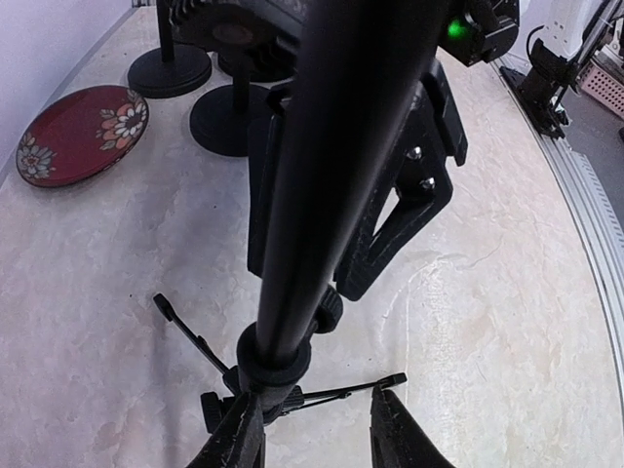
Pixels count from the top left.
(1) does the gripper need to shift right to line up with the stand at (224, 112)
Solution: No
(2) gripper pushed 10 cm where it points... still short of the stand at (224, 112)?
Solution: Yes
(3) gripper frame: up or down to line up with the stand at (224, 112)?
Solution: Up
